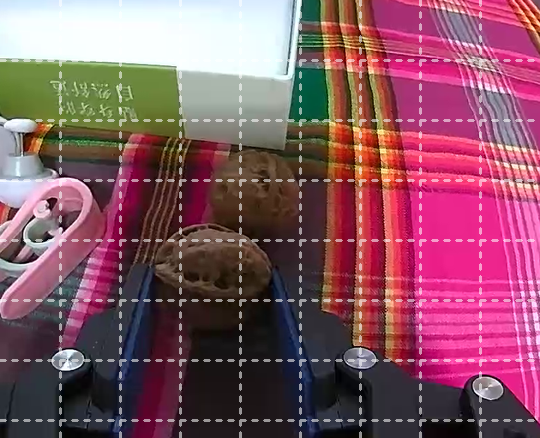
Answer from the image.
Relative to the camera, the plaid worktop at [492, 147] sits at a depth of 16.8 cm.
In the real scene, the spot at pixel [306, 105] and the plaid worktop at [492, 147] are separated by 8.4 cm, point to point.
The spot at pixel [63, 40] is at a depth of 19.0 cm.
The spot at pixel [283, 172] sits 13.1 cm from the camera.
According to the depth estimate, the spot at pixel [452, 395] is 7.8 cm from the camera.
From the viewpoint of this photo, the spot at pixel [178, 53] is 18.5 cm away.
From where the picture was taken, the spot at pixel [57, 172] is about 14.7 cm away.
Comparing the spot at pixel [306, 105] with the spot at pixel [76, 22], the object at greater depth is the spot at pixel [76, 22].
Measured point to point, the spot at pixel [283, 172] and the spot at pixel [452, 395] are 8.0 cm apart.
